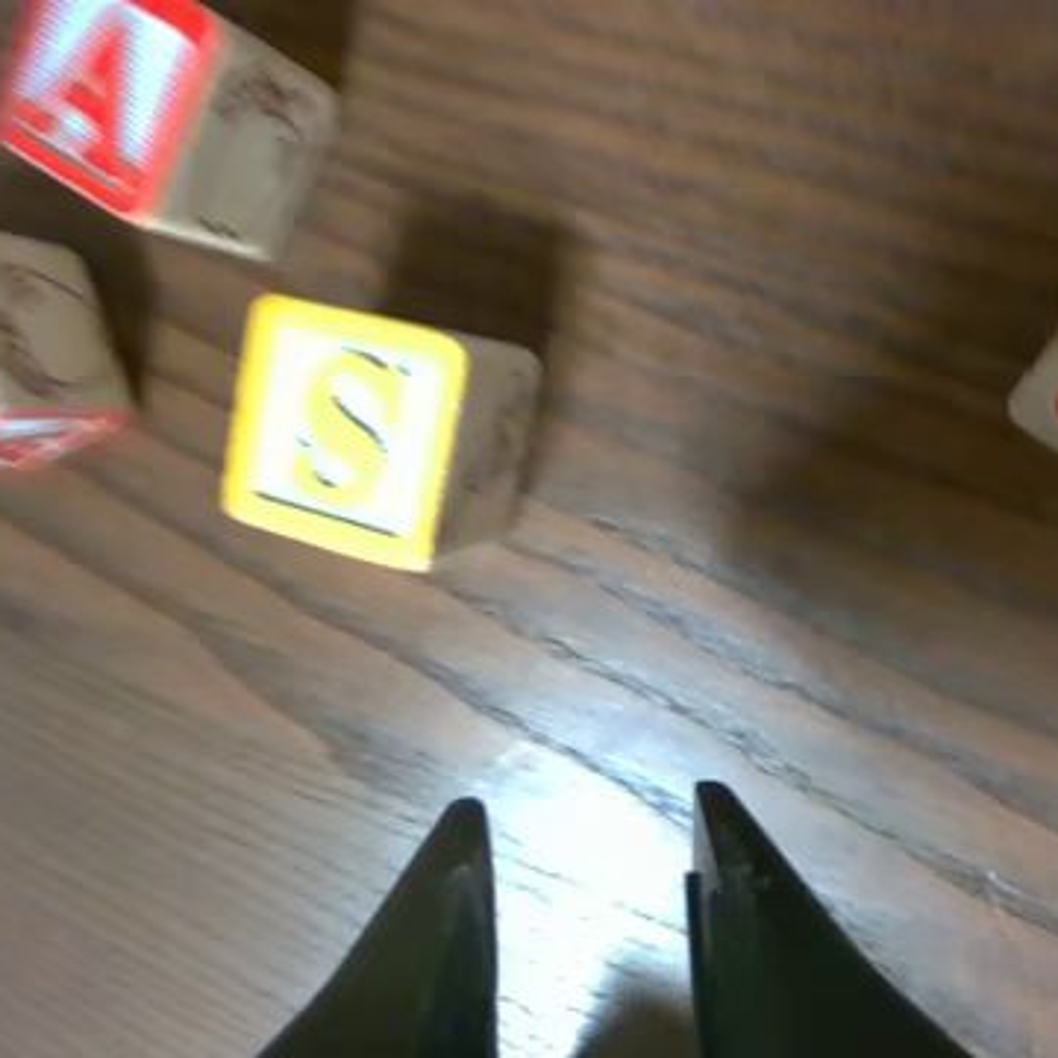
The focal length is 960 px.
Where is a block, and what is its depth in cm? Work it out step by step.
Location: (383, 401)
Edge pixels: (352, 554), (400, 324)
Size in the image = √((400 − 352)² + (554 − 324)²) = 235 px
Physical size ≈ 3.0 cm
Distance = focal length × physical size / size in the image = 960 × 3.0 / 235 = 12.3 cm
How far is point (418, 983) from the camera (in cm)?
6.2
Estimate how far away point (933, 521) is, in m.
0.13
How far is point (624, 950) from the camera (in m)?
0.15
